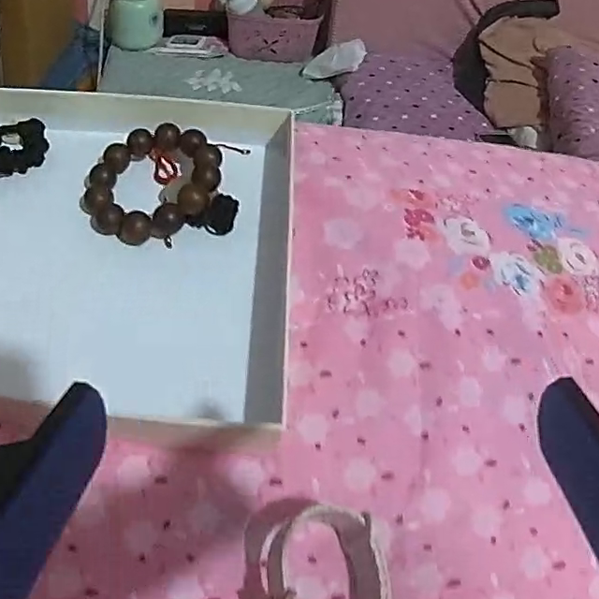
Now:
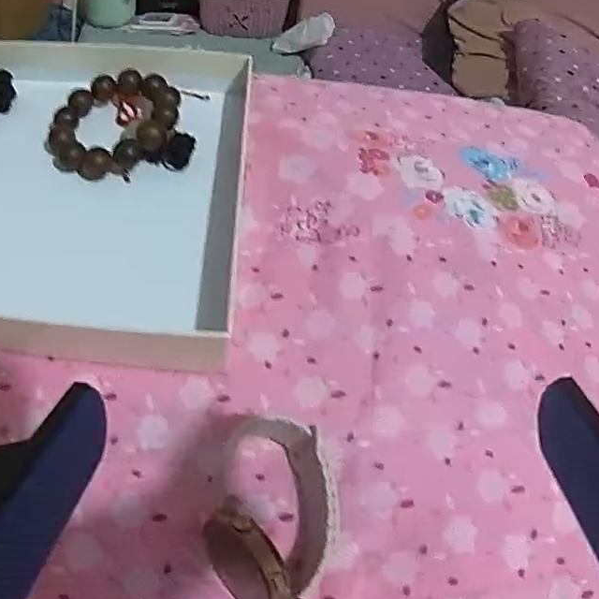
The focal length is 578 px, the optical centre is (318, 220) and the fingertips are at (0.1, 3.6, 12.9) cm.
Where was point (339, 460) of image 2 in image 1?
[389, 542]
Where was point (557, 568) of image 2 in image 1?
out of view
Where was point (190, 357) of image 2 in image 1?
[241, 441]
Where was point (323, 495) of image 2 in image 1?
[375, 581]
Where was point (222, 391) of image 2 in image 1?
[273, 474]
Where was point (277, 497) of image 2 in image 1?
[329, 580]
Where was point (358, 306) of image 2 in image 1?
[408, 384]
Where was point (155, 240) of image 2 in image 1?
[200, 312]
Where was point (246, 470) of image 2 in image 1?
[297, 553]
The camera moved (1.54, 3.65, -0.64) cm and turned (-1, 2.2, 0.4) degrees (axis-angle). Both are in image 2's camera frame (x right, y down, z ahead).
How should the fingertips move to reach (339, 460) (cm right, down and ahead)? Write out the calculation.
In image 1: (389, 542)
Lens distortion: too large to triangulate
Estimated depth: about 25.0 cm
Right of the camera: about 1.0 cm
Down from the camera: about 11.0 cm
Offset = (right, down, depth) - fingertips = (1.0, 11.0, 25.0) - (0.1, 3.6, 12.9) = (0.9, 7.4, 12.1) cm
If I closed now, would that point be between the fingertips? no
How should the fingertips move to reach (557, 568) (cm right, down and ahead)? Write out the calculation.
In image 1: out of view, so can't triangulate
Estimated depth: about 21.5 cm
Right of the camera: about 11.1 cm
Down from the camera: about 16.1 cm
Offset = (right, down, depth) - fingertips = (11.1, 16.1, 21.5) - (0.1, 3.6, 12.9) = (11.0, 12.5, 8.6) cm
If I closed now, would that point be between the fingertips? no
